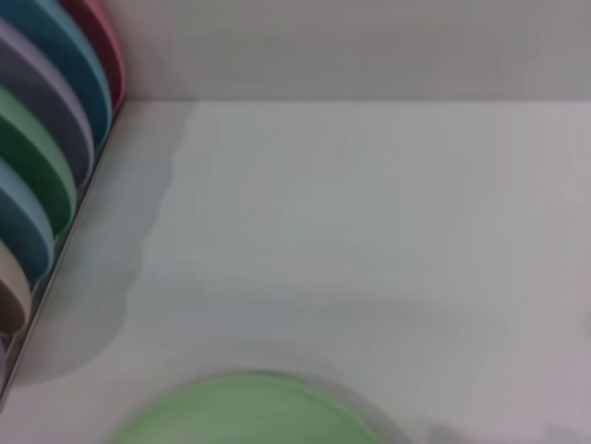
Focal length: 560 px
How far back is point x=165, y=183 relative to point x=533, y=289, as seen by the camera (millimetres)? 114 mm.
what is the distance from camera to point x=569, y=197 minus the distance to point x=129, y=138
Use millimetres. -124 mm.
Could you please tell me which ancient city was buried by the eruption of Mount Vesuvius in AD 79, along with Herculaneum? Pompeii
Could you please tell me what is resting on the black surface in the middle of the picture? The surface in the middle is actually white, and nothing is resting there.
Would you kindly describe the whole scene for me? A smooth, pale surface fills most of the view, with a light grey wall or panel behind it. Several round-edged dishes in different colors stand in a row on the left, casting a soft shadow. The top of a light green round object shows at the bottom edge.
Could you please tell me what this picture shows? It shows a mostly bare white surface with a row of colorful round dishes along the left side and part of a green round object at the bottom edge.
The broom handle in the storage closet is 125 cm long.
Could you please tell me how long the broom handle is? The broom handle is 125 cm long.
